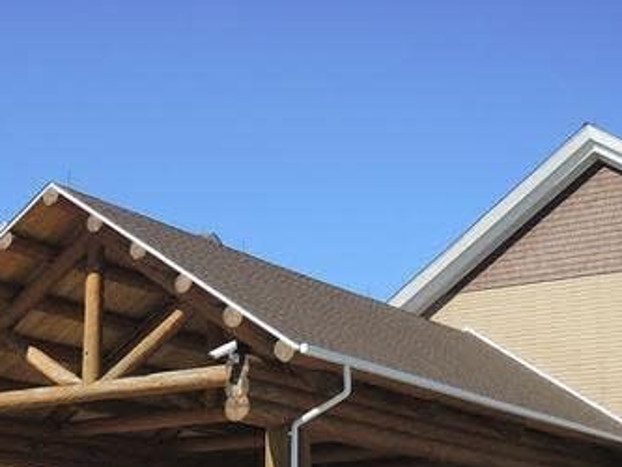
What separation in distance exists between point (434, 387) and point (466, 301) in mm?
11137

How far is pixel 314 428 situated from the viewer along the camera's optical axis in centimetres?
1918

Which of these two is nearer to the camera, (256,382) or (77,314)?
(256,382)

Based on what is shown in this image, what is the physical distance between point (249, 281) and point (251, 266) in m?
1.73

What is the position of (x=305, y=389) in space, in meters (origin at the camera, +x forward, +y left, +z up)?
(18.87, 0.07, -2.02)

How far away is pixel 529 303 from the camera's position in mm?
29796

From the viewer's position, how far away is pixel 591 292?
29.2 m

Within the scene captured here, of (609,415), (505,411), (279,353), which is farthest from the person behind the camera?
(609,415)

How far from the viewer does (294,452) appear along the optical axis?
18.7 m

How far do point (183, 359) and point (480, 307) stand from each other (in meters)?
9.47

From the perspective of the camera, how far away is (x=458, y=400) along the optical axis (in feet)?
68.2

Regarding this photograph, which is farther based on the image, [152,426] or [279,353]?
[152,426]

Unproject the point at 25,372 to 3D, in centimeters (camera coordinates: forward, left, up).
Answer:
(2314, 452, -220)

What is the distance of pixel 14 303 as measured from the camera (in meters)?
21.1

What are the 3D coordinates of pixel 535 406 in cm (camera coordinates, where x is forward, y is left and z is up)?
(2283, -351, -271)

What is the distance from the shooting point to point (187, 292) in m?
18.5

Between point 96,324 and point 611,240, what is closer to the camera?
point 96,324

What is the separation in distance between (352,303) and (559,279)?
7.16m

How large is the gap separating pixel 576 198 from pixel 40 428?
12339 millimetres

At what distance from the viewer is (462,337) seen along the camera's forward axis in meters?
28.1

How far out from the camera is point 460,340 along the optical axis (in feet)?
89.0

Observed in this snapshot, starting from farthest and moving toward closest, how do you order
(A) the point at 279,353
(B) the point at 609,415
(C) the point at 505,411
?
(B) the point at 609,415, (C) the point at 505,411, (A) the point at 279,353

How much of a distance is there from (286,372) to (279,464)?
3.82 feet
